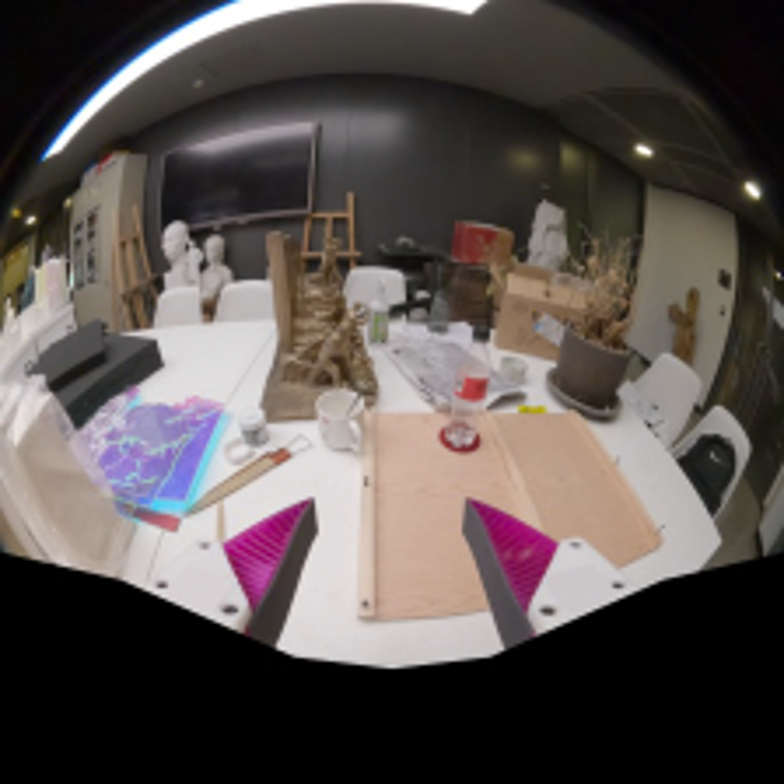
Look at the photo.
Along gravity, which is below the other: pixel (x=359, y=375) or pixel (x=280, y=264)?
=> pixel (x=359, y=375)
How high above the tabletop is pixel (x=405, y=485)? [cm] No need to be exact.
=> 0 cm
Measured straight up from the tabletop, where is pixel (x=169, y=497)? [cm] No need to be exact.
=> 4 cm
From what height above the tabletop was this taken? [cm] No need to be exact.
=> 41 cm
